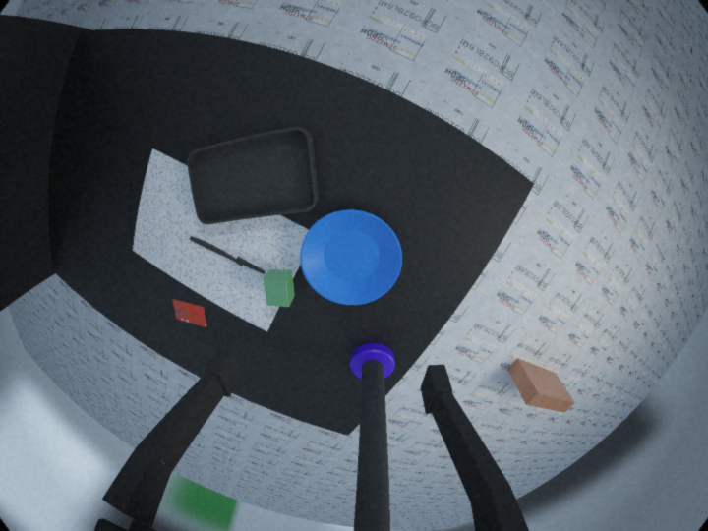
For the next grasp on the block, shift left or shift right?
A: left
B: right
A
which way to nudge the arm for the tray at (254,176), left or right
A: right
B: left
B
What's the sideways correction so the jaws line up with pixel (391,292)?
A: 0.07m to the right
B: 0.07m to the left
A
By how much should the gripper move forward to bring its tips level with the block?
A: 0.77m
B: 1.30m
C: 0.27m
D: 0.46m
C
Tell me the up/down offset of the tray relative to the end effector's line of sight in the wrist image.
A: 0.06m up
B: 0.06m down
A
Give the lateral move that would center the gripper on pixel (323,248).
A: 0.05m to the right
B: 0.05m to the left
B
